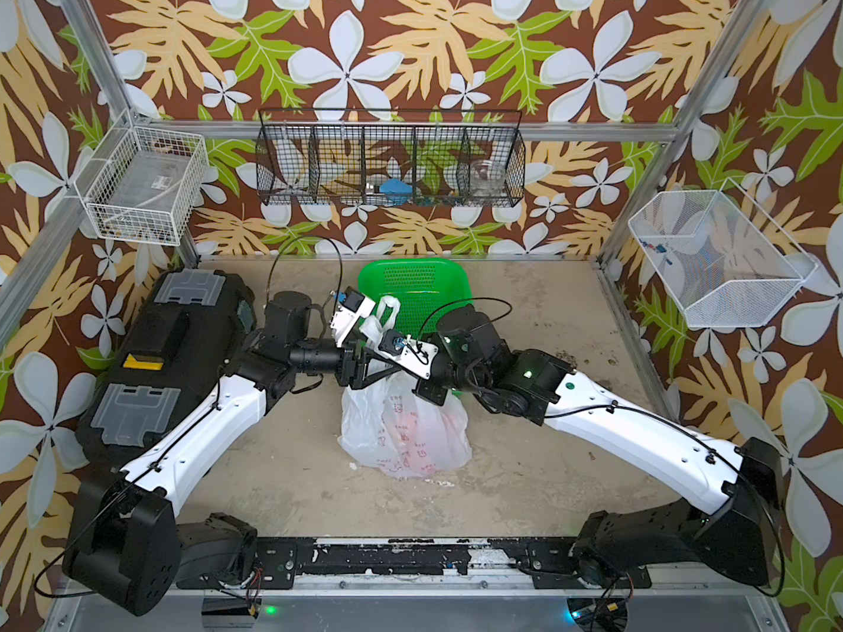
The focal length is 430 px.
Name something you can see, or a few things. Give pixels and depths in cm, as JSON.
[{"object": "black wire basket", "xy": [349, 158], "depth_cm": 100.1}, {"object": "blue object in basket", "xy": [396, 190], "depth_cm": 96.8}]
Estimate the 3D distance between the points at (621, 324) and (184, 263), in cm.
121.0
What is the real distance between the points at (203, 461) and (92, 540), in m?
0.12
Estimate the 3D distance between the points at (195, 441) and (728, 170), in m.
1.03
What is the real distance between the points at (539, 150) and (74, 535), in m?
1.06
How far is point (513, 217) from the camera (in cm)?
116.7
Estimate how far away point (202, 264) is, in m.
1.23
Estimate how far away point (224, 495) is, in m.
0.84
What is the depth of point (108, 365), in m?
0.87
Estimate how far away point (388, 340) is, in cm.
61.8
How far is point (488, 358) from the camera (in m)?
0.55
